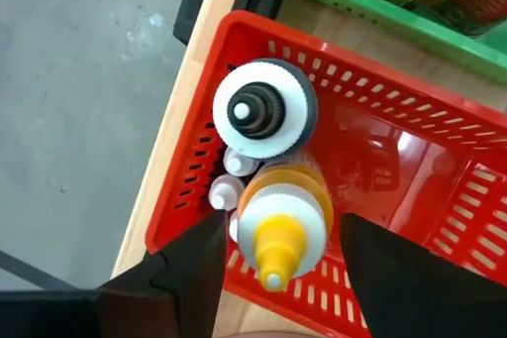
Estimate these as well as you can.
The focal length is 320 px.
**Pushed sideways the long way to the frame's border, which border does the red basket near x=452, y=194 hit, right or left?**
left

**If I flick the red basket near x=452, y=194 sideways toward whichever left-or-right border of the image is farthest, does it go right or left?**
left

